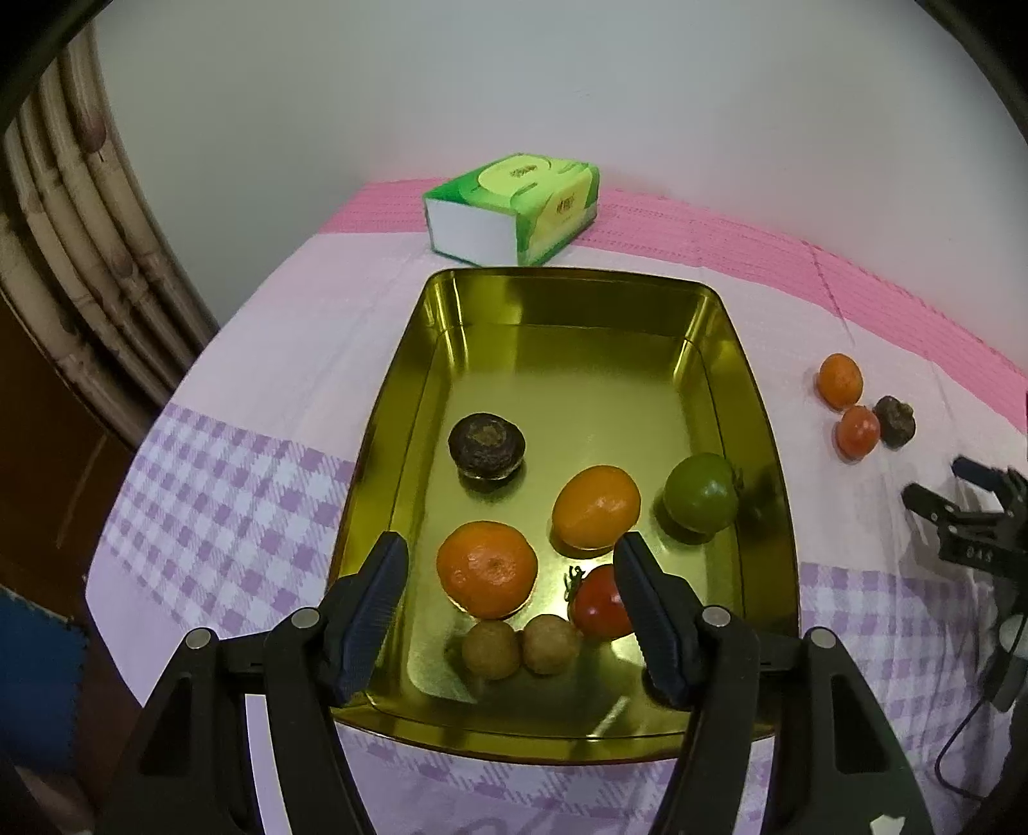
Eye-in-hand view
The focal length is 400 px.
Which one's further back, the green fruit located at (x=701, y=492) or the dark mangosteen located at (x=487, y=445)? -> I think the dark mangosteen.
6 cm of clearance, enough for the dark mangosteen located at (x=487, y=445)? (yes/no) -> Yes
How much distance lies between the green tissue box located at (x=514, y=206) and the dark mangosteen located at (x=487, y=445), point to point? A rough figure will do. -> Roughly 18 cm.
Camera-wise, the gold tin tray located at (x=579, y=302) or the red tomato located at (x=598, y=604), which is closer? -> That would be the red tomato.
